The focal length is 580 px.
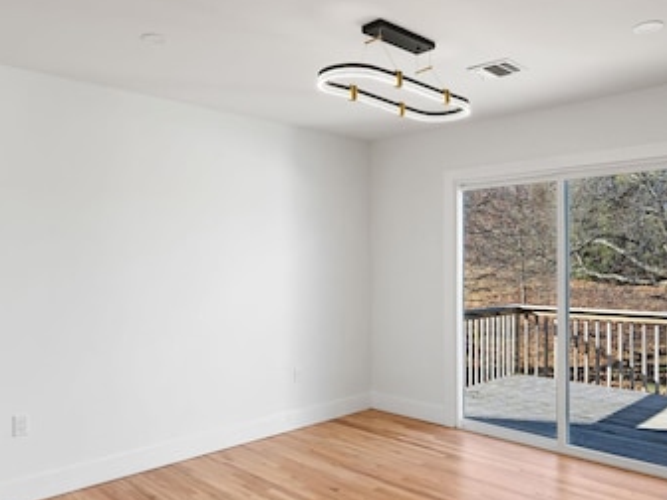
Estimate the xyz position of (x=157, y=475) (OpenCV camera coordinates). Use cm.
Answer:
(-113, 146, 371)

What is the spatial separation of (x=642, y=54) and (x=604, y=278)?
61.0 inches

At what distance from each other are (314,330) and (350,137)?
1.75 m

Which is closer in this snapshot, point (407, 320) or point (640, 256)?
point (640, 256)

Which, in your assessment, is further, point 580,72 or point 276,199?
point 276,199

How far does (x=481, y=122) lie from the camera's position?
4.55m

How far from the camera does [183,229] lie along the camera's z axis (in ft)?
13.4

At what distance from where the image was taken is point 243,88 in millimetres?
3747

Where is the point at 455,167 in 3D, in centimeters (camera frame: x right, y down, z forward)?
(100, -67, 471)

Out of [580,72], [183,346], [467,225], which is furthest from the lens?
[467,225]

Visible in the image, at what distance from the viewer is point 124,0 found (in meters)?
2.52

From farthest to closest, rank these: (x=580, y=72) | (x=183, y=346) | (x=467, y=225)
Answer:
(x=467, y=225) → (x=183, y=346) → (x=580, y=72)

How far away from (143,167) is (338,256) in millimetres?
1913

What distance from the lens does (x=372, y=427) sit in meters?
4.70

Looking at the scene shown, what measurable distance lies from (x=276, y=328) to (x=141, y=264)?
1.26 m

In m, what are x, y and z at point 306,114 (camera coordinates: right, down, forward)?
(-0.20, -1.02, 4.39)

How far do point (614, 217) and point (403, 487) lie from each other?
228 cm

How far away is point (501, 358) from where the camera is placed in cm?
491

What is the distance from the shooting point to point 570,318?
4107 millimetres

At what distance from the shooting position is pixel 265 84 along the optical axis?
3.66 m

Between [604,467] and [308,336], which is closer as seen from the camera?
[604,467]

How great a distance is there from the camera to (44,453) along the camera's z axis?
340 centimetres

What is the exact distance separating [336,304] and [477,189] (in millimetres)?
1562
